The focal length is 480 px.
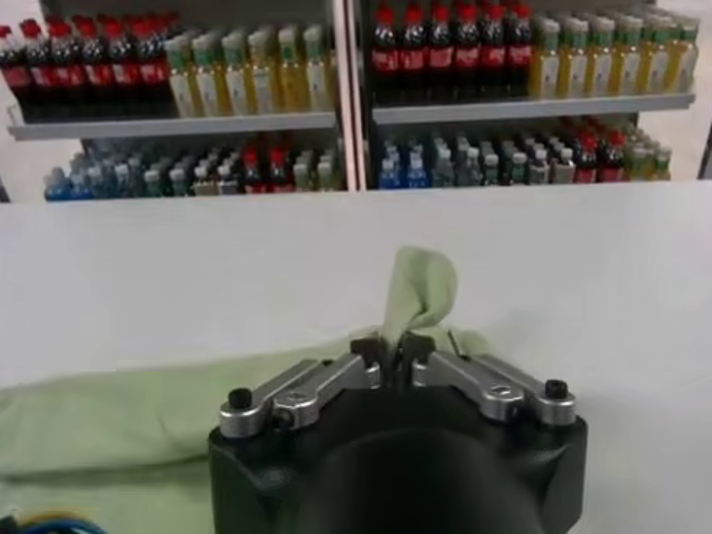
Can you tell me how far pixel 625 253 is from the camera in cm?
43.0

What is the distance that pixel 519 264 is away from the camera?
16.88 inches

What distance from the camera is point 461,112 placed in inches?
51.19

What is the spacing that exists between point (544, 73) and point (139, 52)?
42.67 inches

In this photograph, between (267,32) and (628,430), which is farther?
(267,32)

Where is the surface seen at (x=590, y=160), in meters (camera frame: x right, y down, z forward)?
(0.695, -0.316, 1.360)

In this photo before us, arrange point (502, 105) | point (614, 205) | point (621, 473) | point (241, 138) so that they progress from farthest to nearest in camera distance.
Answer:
point (241, 138), point (502, 105), point (614, 205), point (621, 473)

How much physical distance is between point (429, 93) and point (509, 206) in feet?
2.998

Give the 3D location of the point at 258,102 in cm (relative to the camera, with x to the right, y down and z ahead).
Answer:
(-26.5, -45.3, 134.9)

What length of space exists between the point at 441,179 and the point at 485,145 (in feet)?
0.687

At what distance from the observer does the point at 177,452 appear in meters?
0.275

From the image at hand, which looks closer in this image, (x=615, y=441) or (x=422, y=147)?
(x=615, y=441)

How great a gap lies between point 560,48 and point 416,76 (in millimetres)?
396

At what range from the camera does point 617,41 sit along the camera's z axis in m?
1.242

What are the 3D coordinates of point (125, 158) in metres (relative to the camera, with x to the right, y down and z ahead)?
(-0.715, -0.336, 1.555)

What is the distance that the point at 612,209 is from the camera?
0.503 m

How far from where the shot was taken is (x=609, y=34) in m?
1.218

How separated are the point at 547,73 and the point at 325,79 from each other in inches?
23.89

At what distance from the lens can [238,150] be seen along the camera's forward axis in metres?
1.599

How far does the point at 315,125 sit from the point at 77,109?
66.1 cm

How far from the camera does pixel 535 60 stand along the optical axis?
1.271 m

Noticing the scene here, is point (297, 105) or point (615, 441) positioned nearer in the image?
point (615, 441)

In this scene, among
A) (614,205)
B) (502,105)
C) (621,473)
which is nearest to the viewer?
(621,473)
